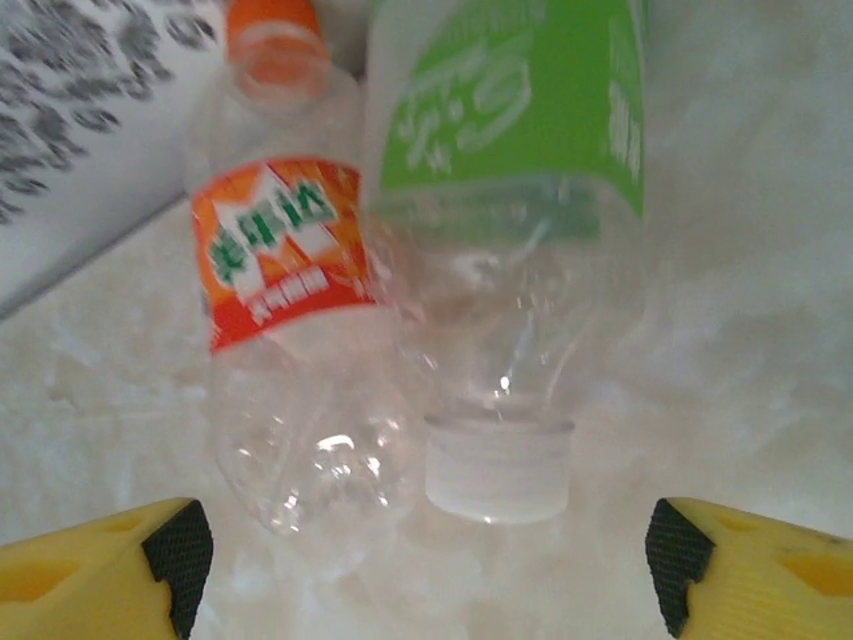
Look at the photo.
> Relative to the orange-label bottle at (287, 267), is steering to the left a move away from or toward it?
Toward.
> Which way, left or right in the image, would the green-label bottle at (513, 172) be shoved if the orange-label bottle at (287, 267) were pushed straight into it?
Right.
